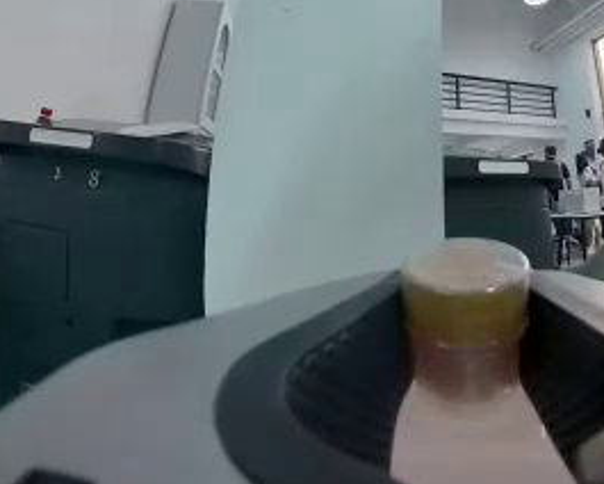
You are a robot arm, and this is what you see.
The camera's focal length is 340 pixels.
[INFO] pixel (518, 55) observed depth (meters): 4.922
[INFO] measured depth of pixel (479, 202) (meters): 0.634
[INFO] pixel (573, 249) z-depth (meters): 3.324
[INFO] pixel (338, 94) depth (from camera) (meters): 0.298
[INFO] depth at pixel (263, 224) (meters): 0.314
